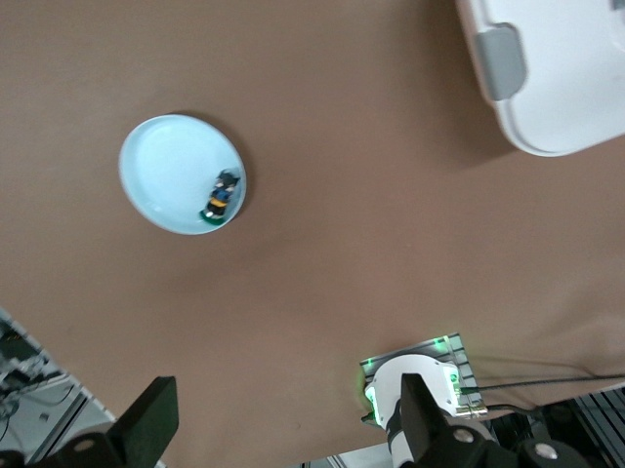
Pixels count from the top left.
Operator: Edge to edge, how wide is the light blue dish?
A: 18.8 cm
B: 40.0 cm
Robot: A
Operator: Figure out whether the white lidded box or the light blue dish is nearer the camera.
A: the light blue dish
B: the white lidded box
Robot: B
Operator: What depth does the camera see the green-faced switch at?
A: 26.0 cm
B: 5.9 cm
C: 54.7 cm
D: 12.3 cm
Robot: C
